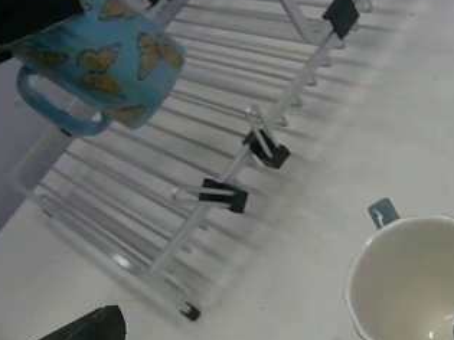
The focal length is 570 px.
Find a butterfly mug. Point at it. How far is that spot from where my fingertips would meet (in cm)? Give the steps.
Where the fingertips would meet: at (285, 307), depth ≈ 14.9 cm
Butterfly mug: at (108, 56), depth ≈ 43.7 cm
Forward = object depth - fingertip depth = 43.7 - 14.9 = 28.8 cm
Right of the fingertips ≈ -14.0 cm
Down from the fingertips ≈ -15.9 cm
Distance = √(forward² + right² + down²) = √(28.8² + (-14.0)² + (-15.9)²) = 35.8 cm
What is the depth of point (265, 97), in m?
0.61
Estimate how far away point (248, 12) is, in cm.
70.4
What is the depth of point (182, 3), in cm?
77.4
